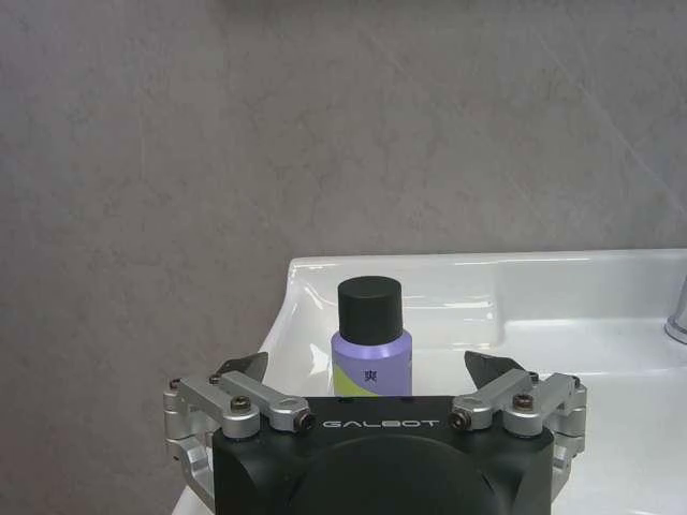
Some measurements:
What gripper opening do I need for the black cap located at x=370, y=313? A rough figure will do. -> 3 cm
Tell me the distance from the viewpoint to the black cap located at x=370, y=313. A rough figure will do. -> 22 cm
